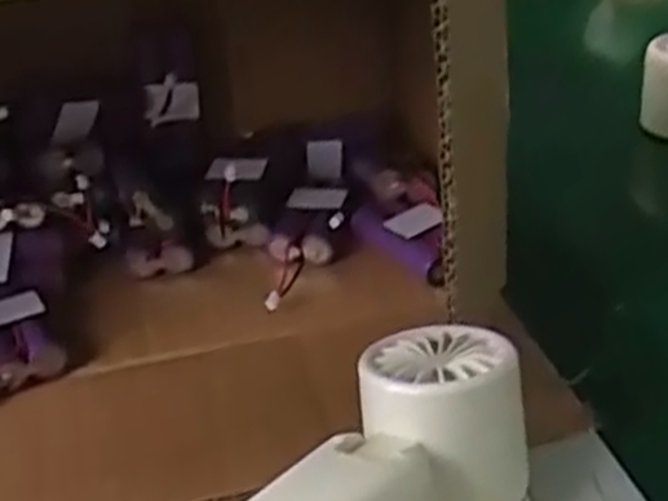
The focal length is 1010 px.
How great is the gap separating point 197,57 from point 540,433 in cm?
26.1

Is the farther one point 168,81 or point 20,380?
point 168,81

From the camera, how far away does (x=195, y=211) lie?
52.4 cm

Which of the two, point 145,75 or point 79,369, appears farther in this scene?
point 145,75

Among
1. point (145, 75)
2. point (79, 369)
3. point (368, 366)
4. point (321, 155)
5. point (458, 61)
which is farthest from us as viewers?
point (321, 155)

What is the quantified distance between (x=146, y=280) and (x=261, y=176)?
82mm

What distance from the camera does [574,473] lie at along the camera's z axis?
39.1 cm

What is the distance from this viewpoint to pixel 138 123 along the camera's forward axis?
0.529 m

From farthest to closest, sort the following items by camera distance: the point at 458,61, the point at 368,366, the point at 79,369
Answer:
the point at 79,369 > the point at 458,61 > the point at 368,366

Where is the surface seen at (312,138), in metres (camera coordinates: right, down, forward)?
(-0.013, -0.065, 0.587)

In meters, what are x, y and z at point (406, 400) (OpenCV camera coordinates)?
(0.024, 0.049, 0.331)

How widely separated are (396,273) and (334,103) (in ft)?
0.536

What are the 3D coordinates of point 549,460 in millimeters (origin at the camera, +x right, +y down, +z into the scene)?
(85, 82, 395)

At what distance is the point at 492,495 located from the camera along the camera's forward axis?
338mm

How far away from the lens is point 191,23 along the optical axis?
19.29 inches

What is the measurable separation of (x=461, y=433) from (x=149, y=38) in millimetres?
260

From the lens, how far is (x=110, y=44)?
18.65 inches

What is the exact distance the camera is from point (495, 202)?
47.6cm

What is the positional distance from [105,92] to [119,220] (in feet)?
0.223

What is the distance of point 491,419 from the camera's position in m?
0.334

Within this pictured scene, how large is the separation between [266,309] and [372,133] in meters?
0.159

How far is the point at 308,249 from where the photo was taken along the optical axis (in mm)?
511
